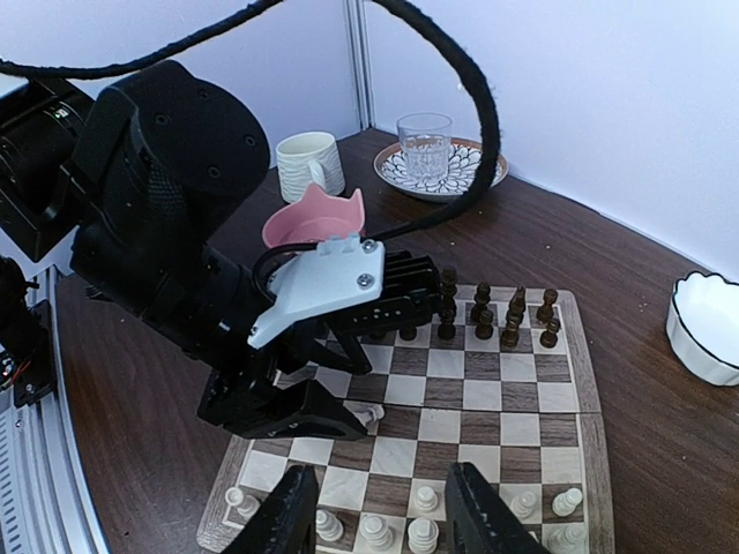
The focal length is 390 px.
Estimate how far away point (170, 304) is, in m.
0.174
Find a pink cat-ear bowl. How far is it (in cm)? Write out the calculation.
Location: (316, 218)
Opposite edges: (269, 218), (363, 206)
Span in pixels = sqrt((363 - 269)**2 + (218 - 206)**2) = 95 px
Real span ~ 12.3 cm
Distance from the camera = focal length * real span / span in pixels = 390 * 12.3 / 95 = 50.5 cm
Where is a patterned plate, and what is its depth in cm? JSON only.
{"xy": [465, 152], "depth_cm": 63.5}
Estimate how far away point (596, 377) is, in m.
0.314
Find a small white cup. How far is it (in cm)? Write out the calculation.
Location: (308, 161)
Opposite edges: (278, 171), (340, 160)
Span in pixels = sqrt((340 - 278)**2 + (171 - 160)**2) = 63 px
Real span ~ 9.2 cm
Distance from the camera = focal length * real span / span in pixels = 390 * 9.2 / 63 = 57.0 cm
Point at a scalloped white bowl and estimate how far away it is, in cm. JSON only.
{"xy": [704, 306], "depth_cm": 33.7}
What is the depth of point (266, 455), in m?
0.265
